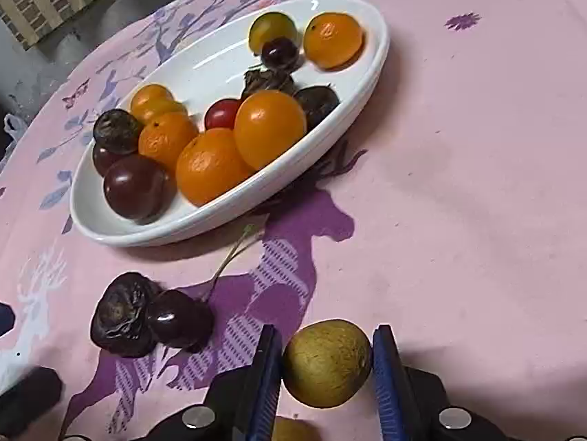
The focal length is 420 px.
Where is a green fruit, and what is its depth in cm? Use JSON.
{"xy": [326, 360], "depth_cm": 11.3}
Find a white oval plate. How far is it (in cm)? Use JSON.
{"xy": [205, 71], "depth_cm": 36.2}
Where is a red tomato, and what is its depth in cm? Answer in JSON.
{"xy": [223, 111], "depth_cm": 25.5}
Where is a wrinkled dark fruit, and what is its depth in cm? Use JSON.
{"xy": [117, 329], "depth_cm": 19.6}
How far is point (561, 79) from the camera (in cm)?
19.0
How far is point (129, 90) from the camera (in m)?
0.45
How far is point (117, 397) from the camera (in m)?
0.19
